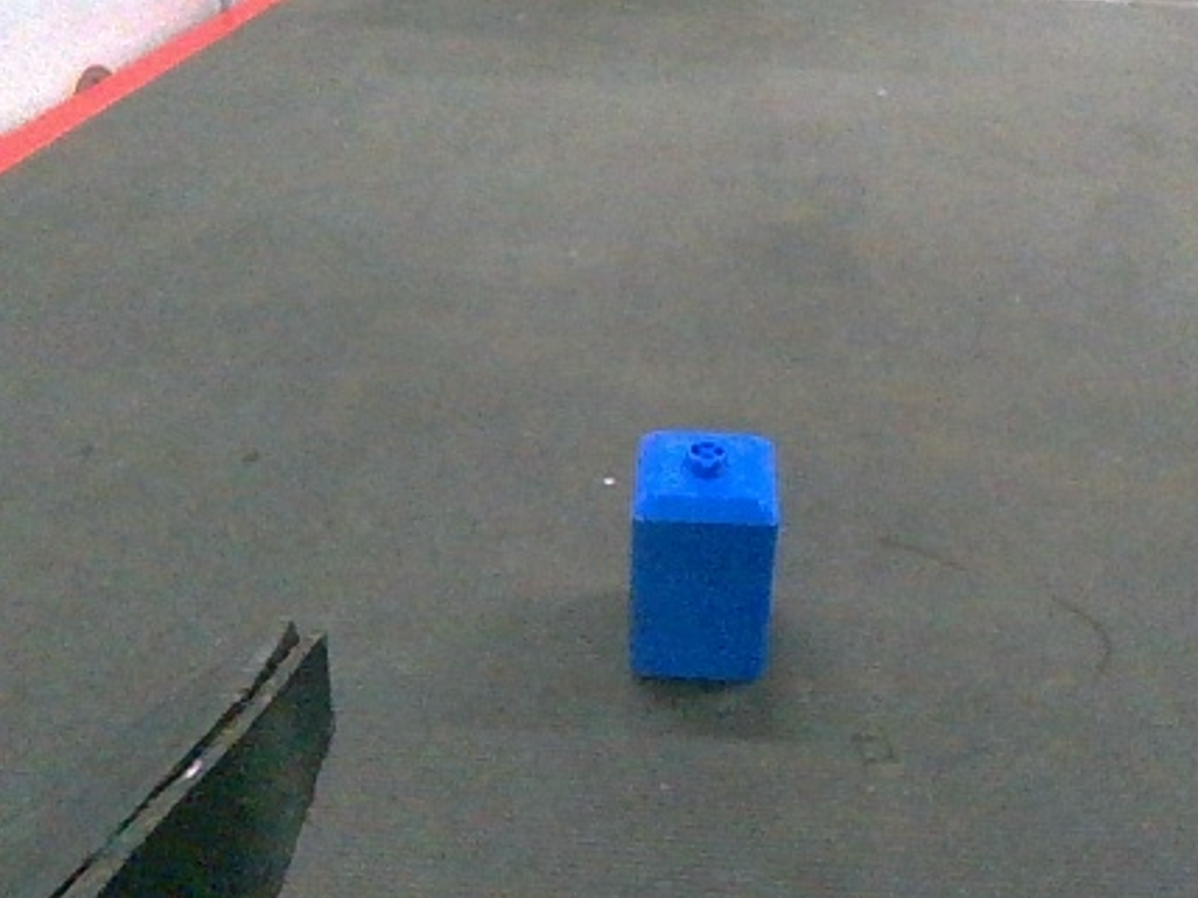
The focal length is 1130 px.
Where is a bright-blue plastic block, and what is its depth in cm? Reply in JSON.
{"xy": [709, 482], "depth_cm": 35.4}
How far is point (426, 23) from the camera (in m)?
1.142
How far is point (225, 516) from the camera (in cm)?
44.3
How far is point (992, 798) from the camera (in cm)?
34.3
